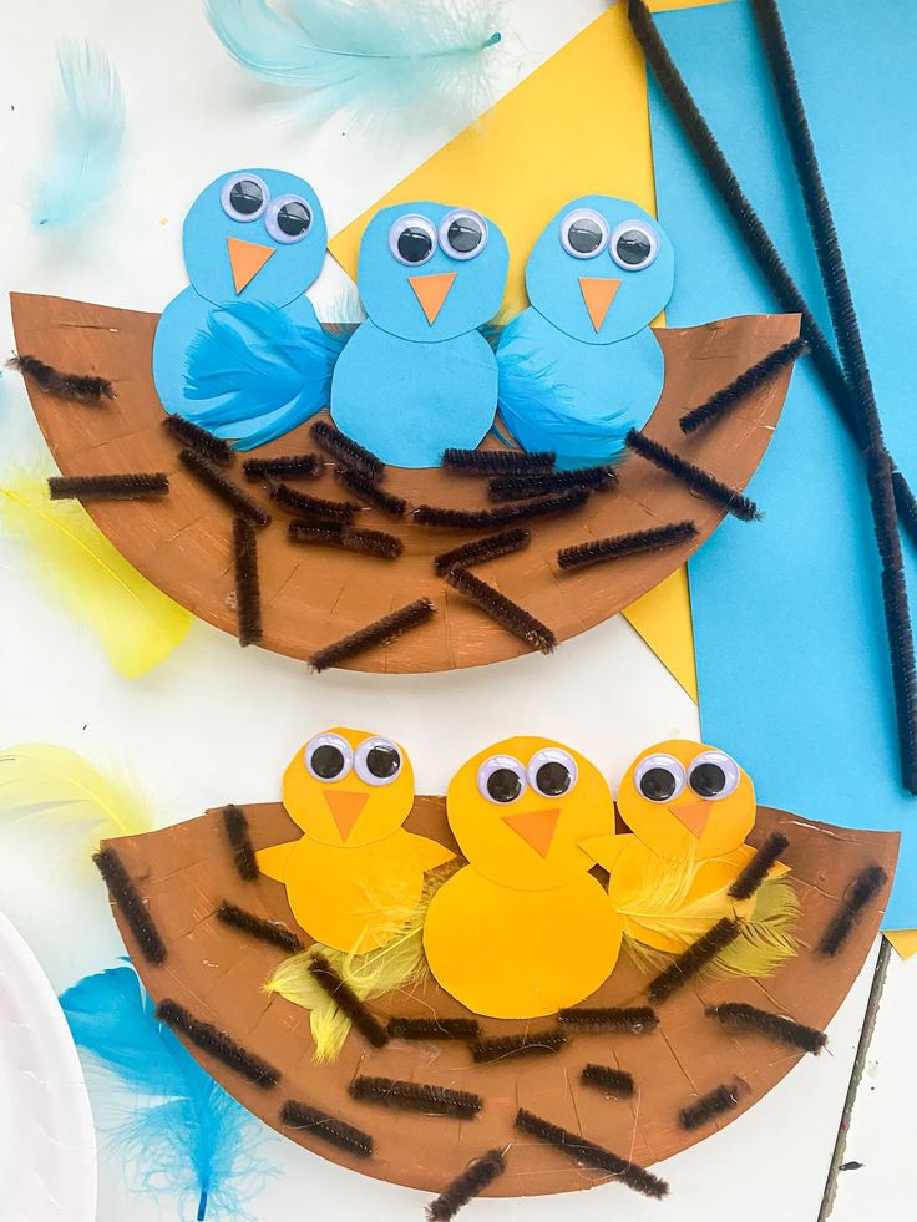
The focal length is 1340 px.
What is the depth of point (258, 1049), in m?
0.380
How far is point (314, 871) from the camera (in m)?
0.384
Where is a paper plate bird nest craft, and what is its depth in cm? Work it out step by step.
Pixel: (501, 958)
Opposite edges: (133, 958), (869, 946)
Size in the image = √((869 - 133)² + (958 - 946)²) = 736 px
Actual size ≈ 20.9 cm
Depth = focal length × actual size / size in the image = 1340 × 20.9 / 736 = 38.1 cm
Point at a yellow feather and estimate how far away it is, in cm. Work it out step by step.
Pixel: (359, 970)
Opposite edges: (309, 1020), (459, 866)
Size in the image = √((459 - 309)² + (1020 - 866)²) = 215 px
Actual size ≈ 6.2 cm
Depth = focal length × actual size / size in the image = 1340 × 6.2 / 215 = 38.6 cm
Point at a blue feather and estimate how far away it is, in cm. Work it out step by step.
Pixel: (80, 137)
Opposite edges: (65, 224), (97, 47)
Size in the image = √((97 - 65)² + (224 - 47)²) = 180 px
Actual size ≈ 5.5 cm
Depth = focal length × actual size / size in the image = 1340 × 5.5 / 180 = 40.9 cm
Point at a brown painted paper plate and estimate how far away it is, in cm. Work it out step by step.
Pixel: (507, 1084)
Opposite edges: (146, 984), (819, 1028)
Size in the image = √((819 - 146)² + (1028 - 984)²) = 674 px
Actual size ≈ 19.1 cm
Depth = focal length × actual size / size in the image = 1340 × 19.1 / 674 = 38.0 cm
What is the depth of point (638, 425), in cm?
38.3
